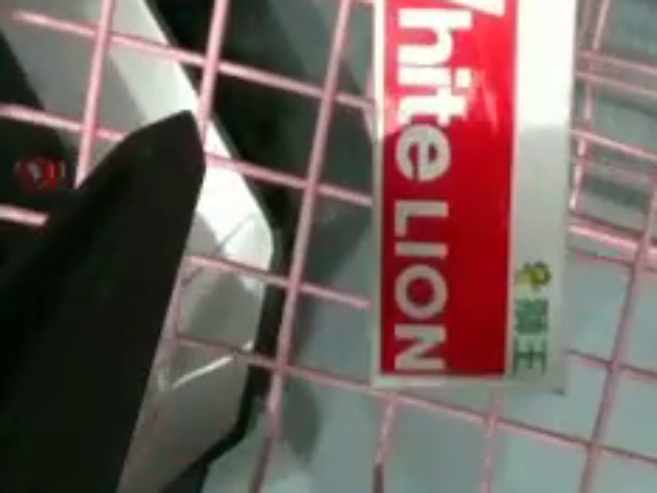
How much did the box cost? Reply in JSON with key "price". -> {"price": "can't tell from the photo"}
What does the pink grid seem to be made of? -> It seems to be made of coated metal wire.
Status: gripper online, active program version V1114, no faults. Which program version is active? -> The active program version is V1114.
Need to know the nearer one: the spot at pixel (187, 452) or the toothpaste box seen at (472, 9). -> the toothpaste box seen at (472, 9)
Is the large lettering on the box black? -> No, the large lettering on the box is white.
